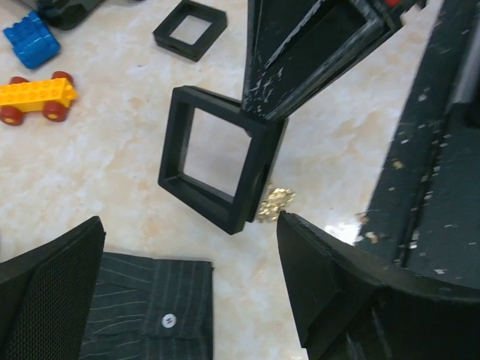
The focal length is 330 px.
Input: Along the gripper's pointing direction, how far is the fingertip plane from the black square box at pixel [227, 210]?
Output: 3.1 centimetres
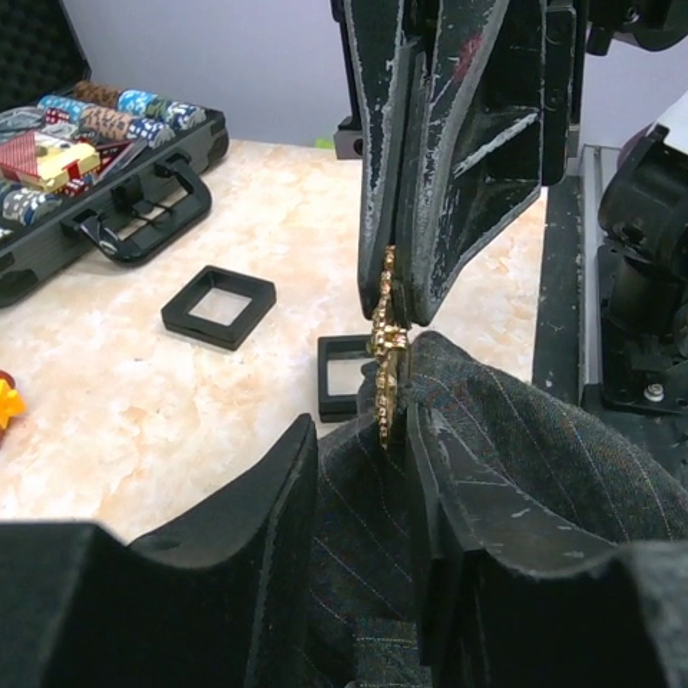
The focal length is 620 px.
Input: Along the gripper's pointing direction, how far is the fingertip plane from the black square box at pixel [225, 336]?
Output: 24.0 centimetres
